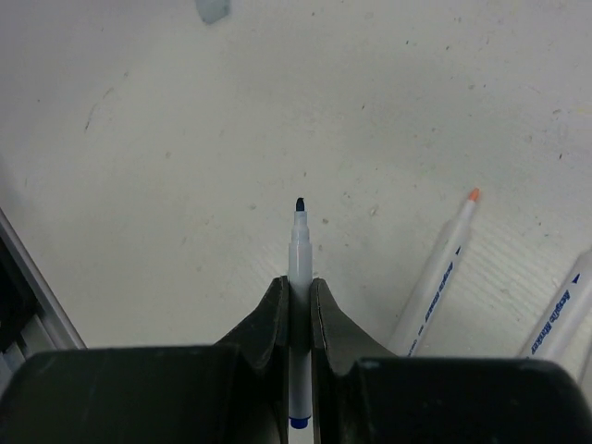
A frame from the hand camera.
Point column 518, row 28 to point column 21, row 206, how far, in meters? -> 0.398
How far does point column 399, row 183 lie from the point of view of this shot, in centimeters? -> 20.7
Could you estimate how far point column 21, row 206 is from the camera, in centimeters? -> 31.9
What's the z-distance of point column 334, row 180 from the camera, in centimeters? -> 22.0
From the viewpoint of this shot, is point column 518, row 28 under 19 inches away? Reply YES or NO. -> YES
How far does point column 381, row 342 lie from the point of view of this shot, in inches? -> 7.7
